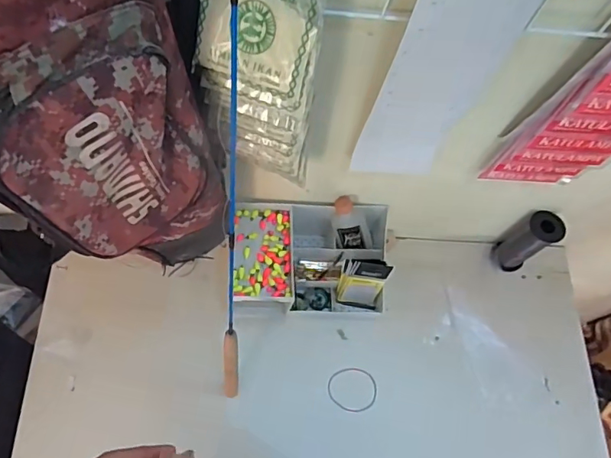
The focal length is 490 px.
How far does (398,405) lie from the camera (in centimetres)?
72.3

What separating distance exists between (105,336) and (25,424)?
0.508 feet

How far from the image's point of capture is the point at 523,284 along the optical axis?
2.672ft

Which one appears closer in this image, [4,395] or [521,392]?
[4,395]

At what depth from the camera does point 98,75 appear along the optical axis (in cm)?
30.0

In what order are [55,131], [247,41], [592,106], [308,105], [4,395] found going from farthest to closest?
[4,395] > [592,106] > [308,105] > [247,41] > [55,131]

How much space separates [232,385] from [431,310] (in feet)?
1.08

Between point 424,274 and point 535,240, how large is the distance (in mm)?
159

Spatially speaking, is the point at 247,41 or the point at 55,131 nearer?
the point at 55,131

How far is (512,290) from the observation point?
81.1cm

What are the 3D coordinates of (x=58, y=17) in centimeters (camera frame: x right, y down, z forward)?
(-14.5, -12.4, 27.7)

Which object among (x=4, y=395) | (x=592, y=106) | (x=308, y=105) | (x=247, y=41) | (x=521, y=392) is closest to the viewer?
(x=247, y=41)

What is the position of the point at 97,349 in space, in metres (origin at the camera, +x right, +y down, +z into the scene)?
(-0.300, 0.174, 0.668)

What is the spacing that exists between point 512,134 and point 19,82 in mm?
478

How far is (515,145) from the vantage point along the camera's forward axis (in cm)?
56.4

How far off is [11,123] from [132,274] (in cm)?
44.4

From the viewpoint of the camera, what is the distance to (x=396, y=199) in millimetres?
714

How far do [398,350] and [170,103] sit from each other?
1.708ft

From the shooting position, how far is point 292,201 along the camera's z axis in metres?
0.70

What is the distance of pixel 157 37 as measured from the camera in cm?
32.6

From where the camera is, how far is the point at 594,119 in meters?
0.51

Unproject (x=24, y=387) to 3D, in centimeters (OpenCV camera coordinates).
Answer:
(-39.3, 22.1, 63.3)

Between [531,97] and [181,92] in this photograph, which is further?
[531,97]
